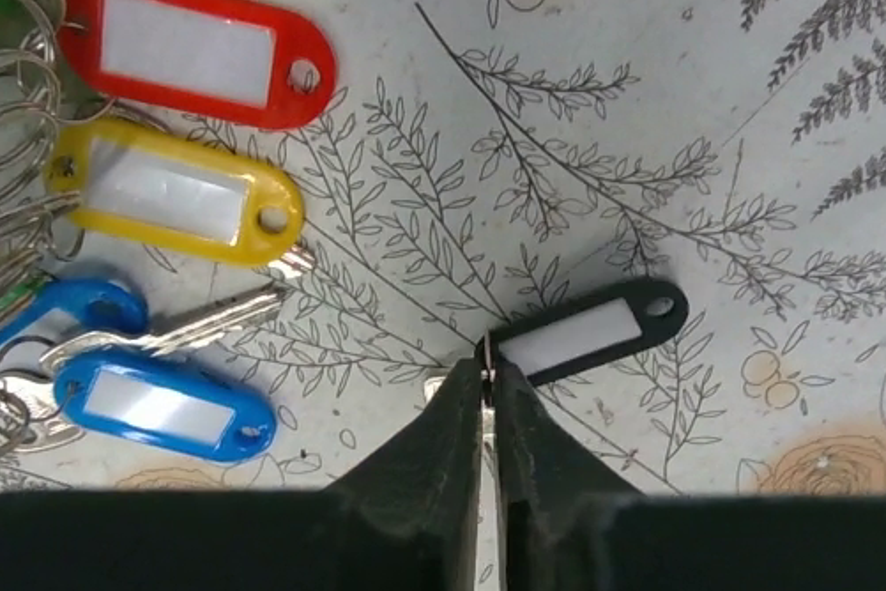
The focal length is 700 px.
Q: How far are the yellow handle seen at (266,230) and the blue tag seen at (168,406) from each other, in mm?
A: about 50 mm
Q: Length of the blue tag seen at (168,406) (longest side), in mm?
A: about 49 mm
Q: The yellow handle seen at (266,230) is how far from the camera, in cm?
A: about 14.4 cm
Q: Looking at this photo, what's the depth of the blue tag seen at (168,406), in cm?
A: about 15.9 cm
